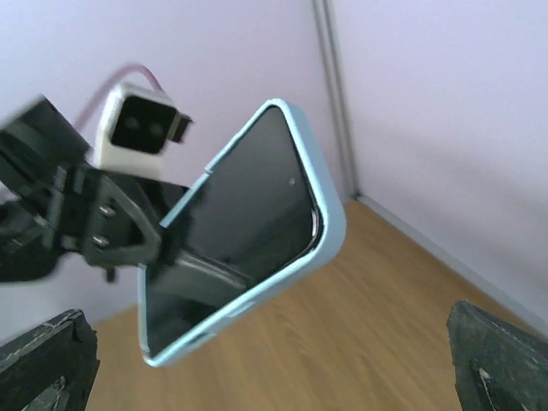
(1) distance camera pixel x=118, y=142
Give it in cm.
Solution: 26.4 cm
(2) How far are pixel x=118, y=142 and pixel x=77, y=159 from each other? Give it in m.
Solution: 0.076 m
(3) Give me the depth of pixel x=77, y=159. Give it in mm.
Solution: 315 mm
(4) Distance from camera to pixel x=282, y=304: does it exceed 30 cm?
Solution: Yep
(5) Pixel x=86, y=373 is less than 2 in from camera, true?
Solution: Nope
